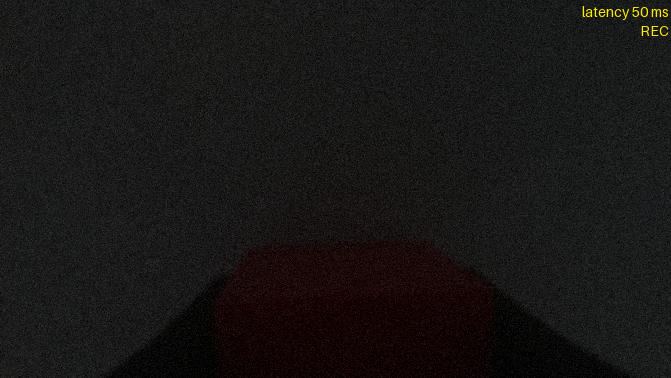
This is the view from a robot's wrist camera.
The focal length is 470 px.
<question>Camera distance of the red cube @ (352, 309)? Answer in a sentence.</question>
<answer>Its depth is about 89 millimeters.</answer>
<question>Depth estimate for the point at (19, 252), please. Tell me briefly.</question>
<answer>Estimated at 125 millimeters.</answer>
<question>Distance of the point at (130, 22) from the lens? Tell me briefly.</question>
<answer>Approximately 126 millimeters.</answer>
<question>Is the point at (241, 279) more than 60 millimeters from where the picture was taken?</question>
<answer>Yes</answer>
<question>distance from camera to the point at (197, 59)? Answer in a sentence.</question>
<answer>Its depth is about 129 millimeters.</answer>
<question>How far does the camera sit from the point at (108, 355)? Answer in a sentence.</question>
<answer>Its depth is about 131 millimeters.</answer>
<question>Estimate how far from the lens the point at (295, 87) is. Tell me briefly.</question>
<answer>About 132 millimeters.</answer>
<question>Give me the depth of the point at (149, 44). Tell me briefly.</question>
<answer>Around 127 millimeters.</answer>
